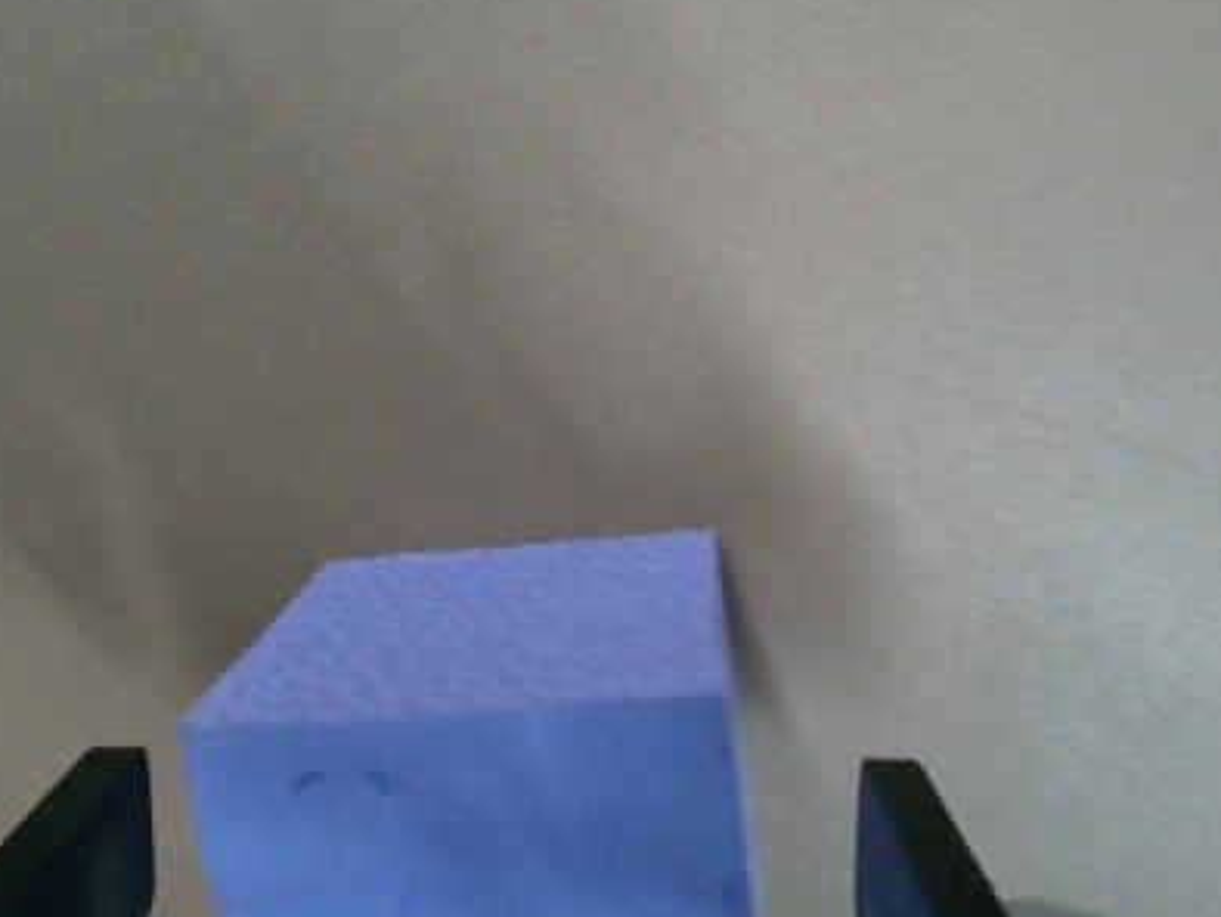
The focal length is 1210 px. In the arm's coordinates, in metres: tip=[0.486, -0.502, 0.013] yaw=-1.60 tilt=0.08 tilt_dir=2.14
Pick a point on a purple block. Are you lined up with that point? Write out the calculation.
Purple block: at (481, 831)
Going straight down, the gripper lands at: (507, 817)
Error right in the image ≈ 0.003 m
Error up in the image ≈ 0.022 m
Image right, in the arm's axes = (cos(yaw), sin(yaw)) = (cos(-1.60), sin(-1.60)) = (-0.029, -1.000)
Image up, in the arm's axes = (-sin(yaw), cos(yaw)) = (1.000, -0.029)
Move = error right × image right + error up × image up = 0.003 × (-0.029, -1.000) + 0.022 × (1.000, -0.029) = (0.022, -0.004) m
New position = tip + move = (0.486, -0.502) + (0.022, -0.004) = (0.508, -0.506) m
Length of the move = √(0.022² + (-0.004)²) = 0.022 m
Lined up (within 0.02 m)? 0.022 ≥ 0.02, so no
